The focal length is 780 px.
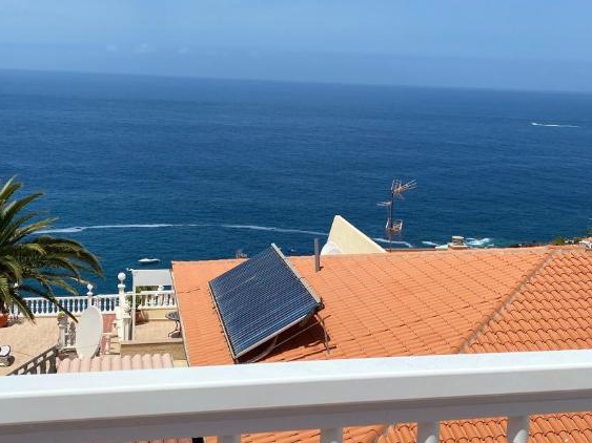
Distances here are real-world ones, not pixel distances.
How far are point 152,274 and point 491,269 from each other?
68.0ft

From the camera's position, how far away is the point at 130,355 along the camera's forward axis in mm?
16719

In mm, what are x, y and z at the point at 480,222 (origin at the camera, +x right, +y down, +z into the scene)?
(17669, 66, 74393)

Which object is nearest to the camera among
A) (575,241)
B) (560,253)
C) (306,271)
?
(560,253)

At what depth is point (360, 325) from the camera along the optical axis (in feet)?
35.3

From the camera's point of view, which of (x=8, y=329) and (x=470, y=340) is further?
(x=8, y=329)

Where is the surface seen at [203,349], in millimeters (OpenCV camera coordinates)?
(-1360, 1883, 11897)

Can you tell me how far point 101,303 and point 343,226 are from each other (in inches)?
286

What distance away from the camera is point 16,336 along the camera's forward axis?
70.8 feet

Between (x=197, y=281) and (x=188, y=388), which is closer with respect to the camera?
(x=188, y=388)

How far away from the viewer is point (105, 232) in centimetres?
6472

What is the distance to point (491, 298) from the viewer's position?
9.84m

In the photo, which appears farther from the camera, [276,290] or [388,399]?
[276,290]

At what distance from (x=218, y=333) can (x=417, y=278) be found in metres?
3.24

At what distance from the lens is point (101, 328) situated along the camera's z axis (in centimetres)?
1586

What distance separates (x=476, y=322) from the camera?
9.19 meters

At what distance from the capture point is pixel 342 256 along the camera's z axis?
15365 millimetres

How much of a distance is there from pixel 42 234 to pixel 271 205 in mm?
58407

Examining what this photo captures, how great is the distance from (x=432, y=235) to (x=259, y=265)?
56437 mm

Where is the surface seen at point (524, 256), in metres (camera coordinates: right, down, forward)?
(3.32, 0.51, 11.27)

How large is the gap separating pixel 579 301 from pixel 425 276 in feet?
9.41

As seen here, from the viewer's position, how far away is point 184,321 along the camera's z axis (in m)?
13.3

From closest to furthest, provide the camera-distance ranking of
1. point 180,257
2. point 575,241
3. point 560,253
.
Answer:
point 560,253, point 575,241, point 180,257
